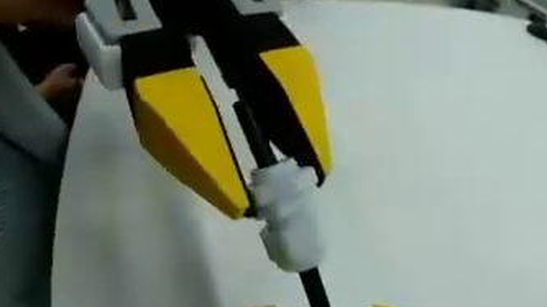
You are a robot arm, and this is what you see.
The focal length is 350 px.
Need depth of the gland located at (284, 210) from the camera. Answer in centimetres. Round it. About 9 centimetres
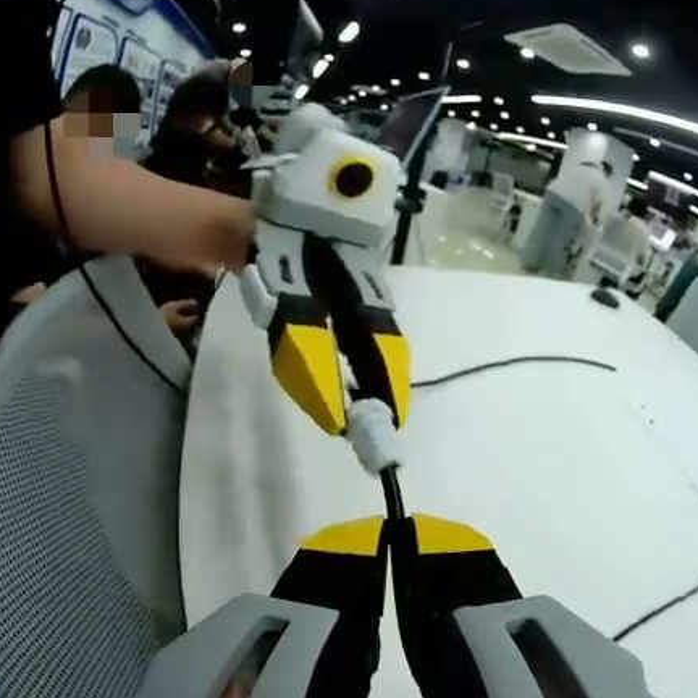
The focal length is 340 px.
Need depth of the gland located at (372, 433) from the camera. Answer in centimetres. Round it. About 13 centimetres
